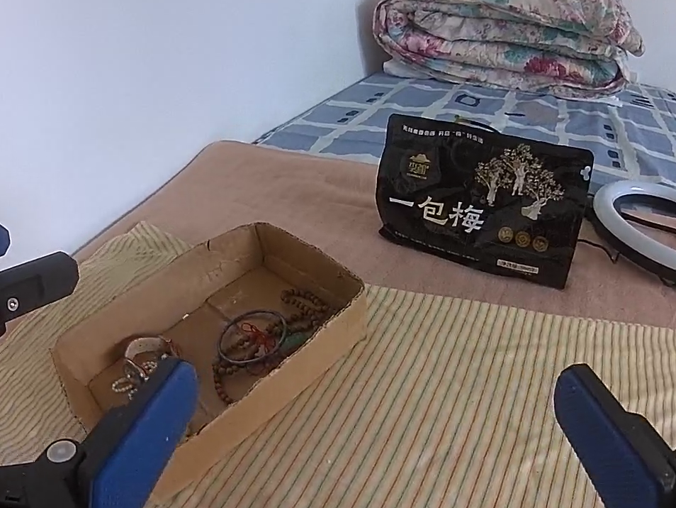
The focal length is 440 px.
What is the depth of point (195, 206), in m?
0.620
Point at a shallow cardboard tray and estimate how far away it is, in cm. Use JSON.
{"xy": [323, 345], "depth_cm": 34.6}
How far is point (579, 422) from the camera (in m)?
0.090
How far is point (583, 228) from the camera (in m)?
0.539
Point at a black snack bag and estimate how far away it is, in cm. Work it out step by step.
Pixel: (486, 203)
Edge pixels: (463, 264), (495, 130)
Size in pixels = √((495 - 463)² + (264 - 130)²) = 138 px
Actual size ≈ 15.6 cm
Depth = focal length · actual size / size in pixels = 440 · 15.6 / 138 = 49.7 cm
